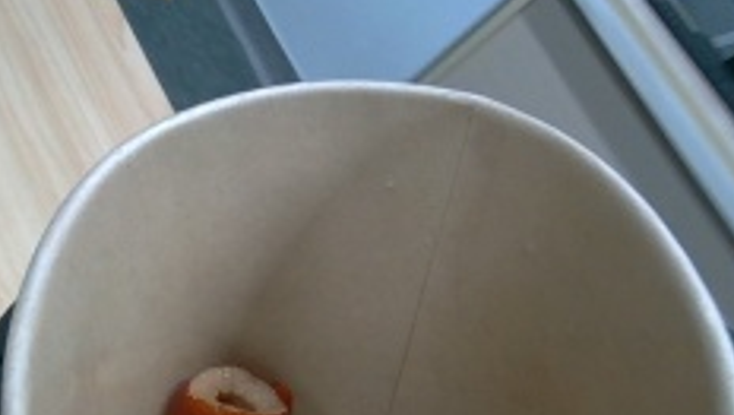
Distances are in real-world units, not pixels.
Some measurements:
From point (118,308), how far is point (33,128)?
About 0.366 m
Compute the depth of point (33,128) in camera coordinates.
About 0.403 m
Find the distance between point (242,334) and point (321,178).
About 0.038 m
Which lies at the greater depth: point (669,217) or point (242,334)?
Point (669,217)
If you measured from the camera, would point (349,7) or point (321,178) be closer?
Point (321,178)
